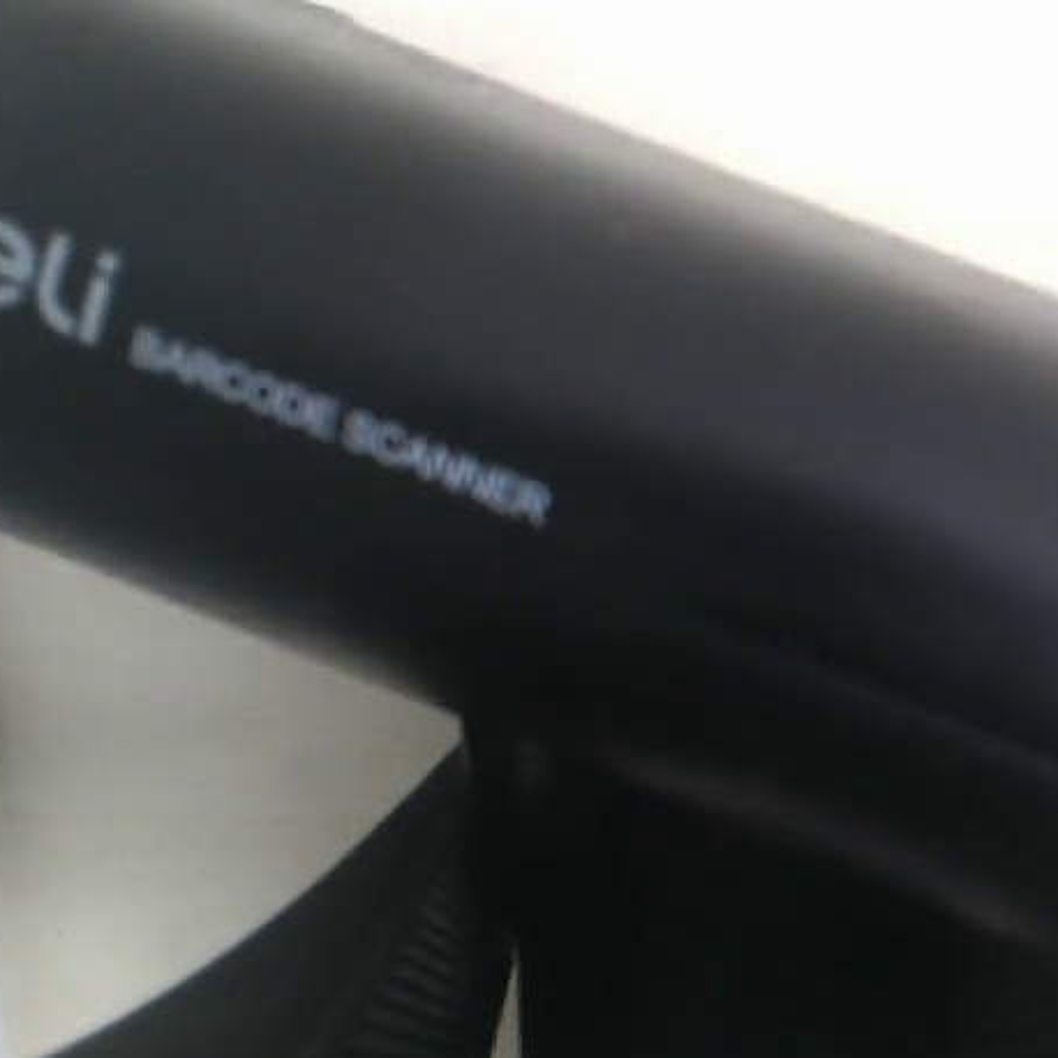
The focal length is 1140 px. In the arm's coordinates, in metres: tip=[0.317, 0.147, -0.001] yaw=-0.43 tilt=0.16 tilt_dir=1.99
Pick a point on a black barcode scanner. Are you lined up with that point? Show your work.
Black barcode scanner: at (922, 571)
Going straight down, the gripper lands at: (716, 830)
Offset right in the picture ~ 0.016 m
Offset up in the picture ~ 0.042 m
Picture right, in the arm's axes = (cos(yaw), sin(yaw)) = (cos(-0.43), sin(-0.43)) = (0.909, -0.417)
Picture up, in the arm's axes = (-sin(yaw), cos(yaw)) = (0.417, 0.909)
Move = offset right * picture right + offset up * picture up = 0.016 * (0.909, -0.417) + 0.042 * (0.417, 0.909) = (0.032, 0.032) m
New position = tip + move = (0.317, 0.147) + (0.032, 0.032) = (0.349, 0.179) m
Distance to move = sqrt(0.032**2 + 0.032**2) = 0.045 m
Lined up (within 0.02 m)? 0.045 >= 0.02, so no
